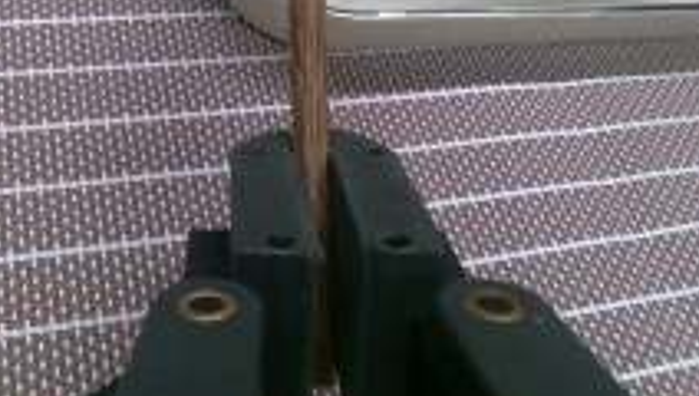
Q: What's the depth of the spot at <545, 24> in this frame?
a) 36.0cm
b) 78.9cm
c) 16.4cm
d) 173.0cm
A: c)
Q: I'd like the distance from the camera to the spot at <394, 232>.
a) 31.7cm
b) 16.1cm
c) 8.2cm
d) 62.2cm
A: c)
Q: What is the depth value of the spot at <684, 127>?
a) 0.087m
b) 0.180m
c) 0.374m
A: b)
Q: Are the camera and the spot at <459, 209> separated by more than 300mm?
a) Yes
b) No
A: b)
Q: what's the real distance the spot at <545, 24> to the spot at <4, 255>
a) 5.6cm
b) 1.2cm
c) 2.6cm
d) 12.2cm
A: d)
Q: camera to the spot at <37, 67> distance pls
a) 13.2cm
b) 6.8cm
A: a)
